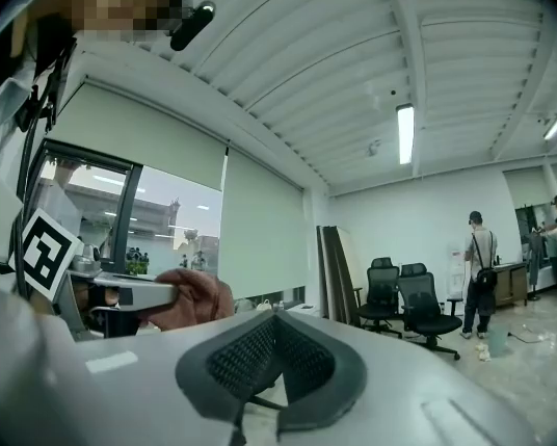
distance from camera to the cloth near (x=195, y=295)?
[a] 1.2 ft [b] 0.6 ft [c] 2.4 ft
b
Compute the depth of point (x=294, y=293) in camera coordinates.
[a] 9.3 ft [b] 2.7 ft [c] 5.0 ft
a
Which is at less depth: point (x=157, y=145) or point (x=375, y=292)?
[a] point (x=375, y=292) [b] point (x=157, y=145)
b
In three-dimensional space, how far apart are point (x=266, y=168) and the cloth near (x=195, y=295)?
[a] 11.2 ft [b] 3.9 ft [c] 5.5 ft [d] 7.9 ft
d
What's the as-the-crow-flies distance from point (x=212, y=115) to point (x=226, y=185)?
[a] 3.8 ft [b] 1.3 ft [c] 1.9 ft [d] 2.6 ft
d
